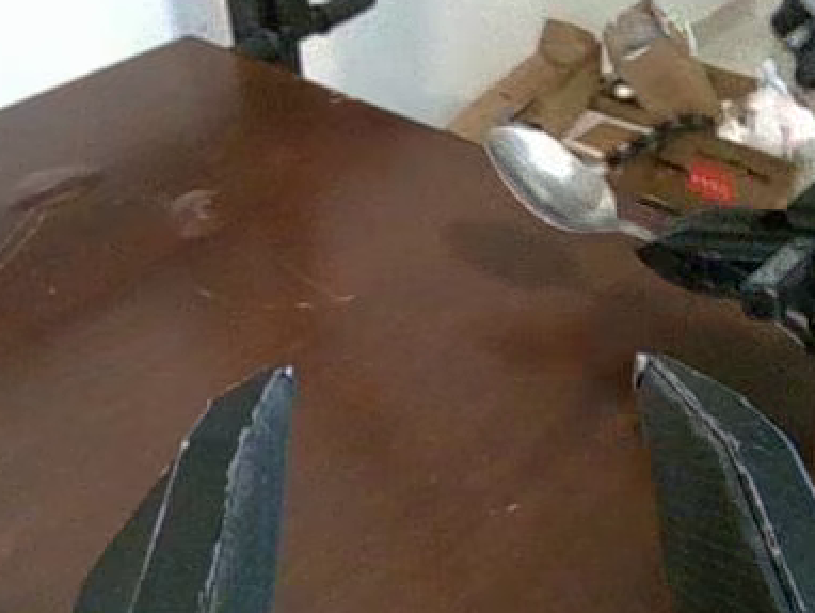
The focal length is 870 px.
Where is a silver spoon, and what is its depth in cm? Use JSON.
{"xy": [570, 193], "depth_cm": 34.9}
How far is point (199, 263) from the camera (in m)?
0.387
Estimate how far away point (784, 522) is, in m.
0.075
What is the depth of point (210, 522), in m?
0.075
